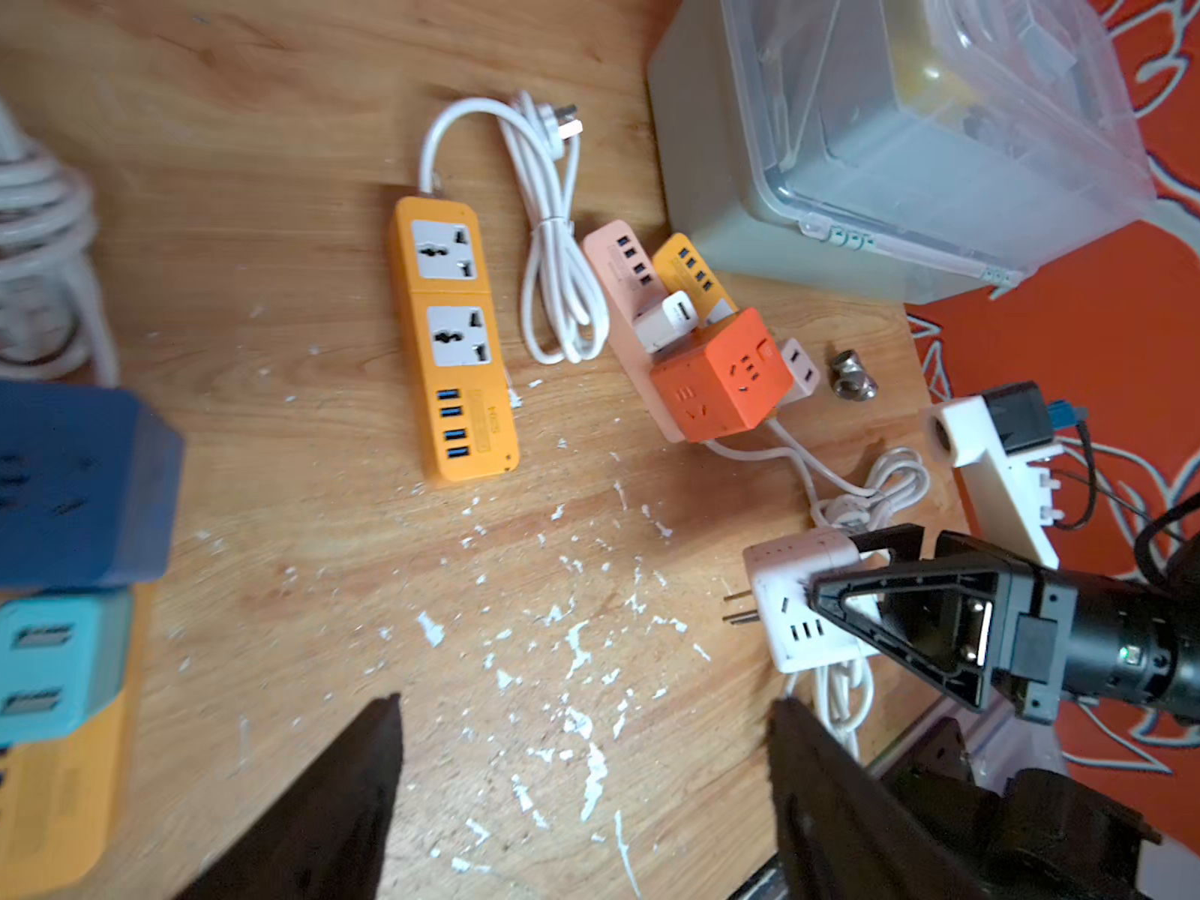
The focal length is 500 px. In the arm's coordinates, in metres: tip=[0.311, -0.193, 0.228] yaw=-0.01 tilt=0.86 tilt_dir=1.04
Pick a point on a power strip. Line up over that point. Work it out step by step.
Power strip: at (438, 264)
Going straight down, the gripper lands at: (382, 626)
Error right in the picture: about 0.008 m
Error up in the picture: about 0.191 m
Picture right, in the arm's axes = (cos(yaw), sin(yaw)) = (cos(-0.01), sin(-0.01)) = (1.000, -0.010)
Picture up, in the arm's axes = (-sin(yaw), cos(yaw)) = (0.010, 1.000)
Move = error right * picture right + error up * picture up = 0.008 * (1.000, -0.010) + 0.191 * (0.010, 1.000) = (0.010, 0.191) m
Target = tip + move = (0.311, -0.193) + (0.010, 0.191) = (0.321, -0.002) m
Length of the move = sqrt(0.010^2 + 0.191^2) = 0.191 m
Already lined up (within 0.02 m)? 0.191 >= 0.02, so no
